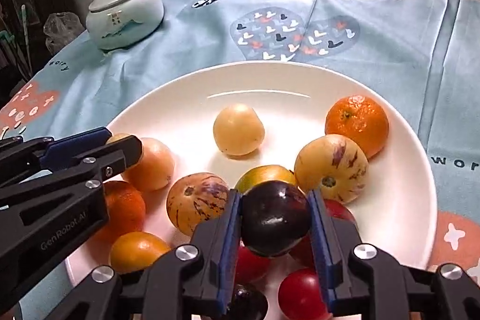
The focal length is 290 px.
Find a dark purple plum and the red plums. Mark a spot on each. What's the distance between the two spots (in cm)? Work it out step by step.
Dark purple plum: pixel (275, 223), depth: about 9.8 cm
Red plums: pixel (303, 295), depth: about 11.9 cm
Difference in the image plane: about 4.7 cm
Depth difference = 11.9 - 9.8 = 2.1 cm
Total distance = sqrt(difference in the image plane^2 + depth difference^2) = sqrt(4.7^2 + 2.1^2) = 5.1 cm
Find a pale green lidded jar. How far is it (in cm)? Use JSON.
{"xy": [125, 13], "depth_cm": 36.7}
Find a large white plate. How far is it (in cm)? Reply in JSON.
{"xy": [398, 194], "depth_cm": 17.5}
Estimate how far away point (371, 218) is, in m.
0.173
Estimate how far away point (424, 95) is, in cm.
25.1
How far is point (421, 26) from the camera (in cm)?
34.7
